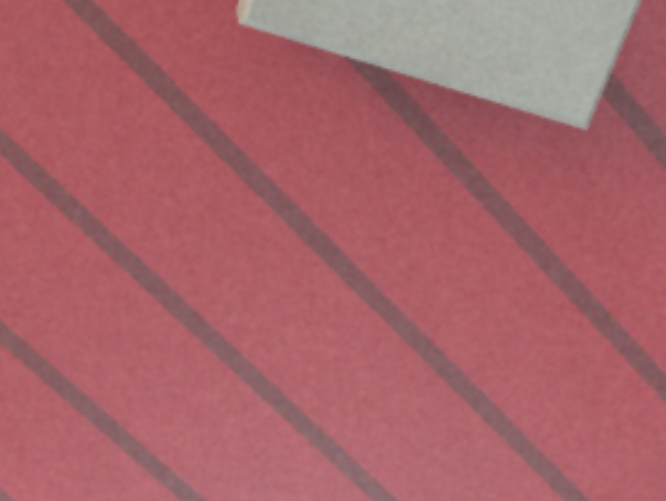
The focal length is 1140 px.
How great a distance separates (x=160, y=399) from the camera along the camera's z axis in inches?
8.06

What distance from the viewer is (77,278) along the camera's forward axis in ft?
0.646

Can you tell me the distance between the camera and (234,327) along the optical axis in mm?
202

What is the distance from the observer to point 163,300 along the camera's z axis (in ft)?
0.655

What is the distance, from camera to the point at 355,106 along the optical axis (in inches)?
7.62

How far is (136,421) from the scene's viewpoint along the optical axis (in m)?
0.206

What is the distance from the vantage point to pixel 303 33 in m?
0.165
